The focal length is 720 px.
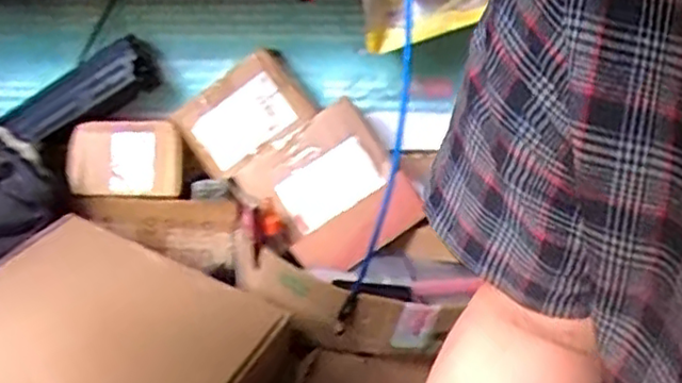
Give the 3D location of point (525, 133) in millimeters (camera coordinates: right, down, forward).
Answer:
(87, -27, 337)

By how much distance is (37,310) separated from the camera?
2.645 feet

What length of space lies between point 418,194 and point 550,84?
637mm

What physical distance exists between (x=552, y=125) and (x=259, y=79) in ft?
2.264

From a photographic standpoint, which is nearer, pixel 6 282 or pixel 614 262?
pixel 614 262

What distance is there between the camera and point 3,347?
2.488 feet

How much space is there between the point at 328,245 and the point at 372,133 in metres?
0.160

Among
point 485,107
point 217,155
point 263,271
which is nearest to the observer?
point 485,107

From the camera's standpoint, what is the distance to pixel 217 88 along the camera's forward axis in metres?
0.949

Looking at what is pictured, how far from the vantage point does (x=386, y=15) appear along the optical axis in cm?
90.0

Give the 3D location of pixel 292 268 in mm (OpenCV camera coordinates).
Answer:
(-60, 95, 887)

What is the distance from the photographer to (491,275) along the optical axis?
397 millimetres

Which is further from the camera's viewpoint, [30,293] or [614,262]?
[30,293]

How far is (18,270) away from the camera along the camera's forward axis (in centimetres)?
82.1

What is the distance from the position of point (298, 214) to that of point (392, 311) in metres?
0.199

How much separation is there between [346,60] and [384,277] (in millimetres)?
332

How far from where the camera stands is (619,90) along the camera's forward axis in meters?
0.277

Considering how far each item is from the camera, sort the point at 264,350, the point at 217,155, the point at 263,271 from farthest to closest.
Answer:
the point at 217,155 > the point at 263,271 > the point at 264,350

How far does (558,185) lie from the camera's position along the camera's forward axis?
0.334 metres

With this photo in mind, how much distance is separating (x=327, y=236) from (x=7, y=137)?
43.8cm

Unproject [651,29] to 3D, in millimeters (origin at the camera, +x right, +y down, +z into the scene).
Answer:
(115, -60, 266)

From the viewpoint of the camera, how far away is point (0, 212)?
0.905m

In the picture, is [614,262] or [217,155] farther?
[217,155]
